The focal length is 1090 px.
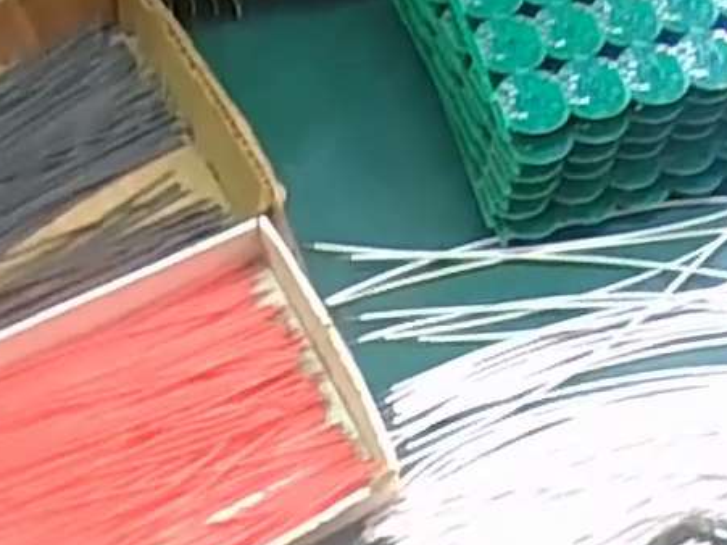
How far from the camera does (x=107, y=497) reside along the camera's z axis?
30.7cm

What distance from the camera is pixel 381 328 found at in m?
0.33

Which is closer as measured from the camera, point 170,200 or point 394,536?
point 394,536

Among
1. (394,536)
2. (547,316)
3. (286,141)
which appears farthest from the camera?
(286,141)

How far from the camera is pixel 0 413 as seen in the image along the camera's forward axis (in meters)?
0.32

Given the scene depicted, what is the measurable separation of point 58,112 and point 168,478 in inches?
5.15

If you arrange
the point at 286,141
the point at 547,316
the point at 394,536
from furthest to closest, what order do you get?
the point at 286,141
the point at 547,316
the point at 394,536

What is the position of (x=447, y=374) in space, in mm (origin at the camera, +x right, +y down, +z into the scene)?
(25, 30, 322)

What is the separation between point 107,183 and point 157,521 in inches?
4.41

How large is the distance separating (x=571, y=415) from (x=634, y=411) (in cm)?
1.8

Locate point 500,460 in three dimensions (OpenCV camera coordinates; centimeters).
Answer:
(3.9, 5.3, 30.4)

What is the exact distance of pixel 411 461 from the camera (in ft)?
1.00

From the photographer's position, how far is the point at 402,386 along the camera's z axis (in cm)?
32.1

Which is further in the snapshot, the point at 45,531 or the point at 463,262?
the point at 463,262

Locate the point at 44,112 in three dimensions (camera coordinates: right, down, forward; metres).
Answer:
(-0.101, -0.052, 0.368)

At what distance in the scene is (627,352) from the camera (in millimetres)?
312

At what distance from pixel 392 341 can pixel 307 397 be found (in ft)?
0.10

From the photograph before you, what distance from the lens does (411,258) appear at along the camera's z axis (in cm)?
33.9

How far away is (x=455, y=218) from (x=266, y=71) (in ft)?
0.30

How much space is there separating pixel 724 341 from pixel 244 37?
19.7cm

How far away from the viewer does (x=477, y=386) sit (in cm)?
31.7

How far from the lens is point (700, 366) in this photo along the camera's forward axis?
308 millimetres

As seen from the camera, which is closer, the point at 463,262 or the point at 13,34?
the point at 463,262
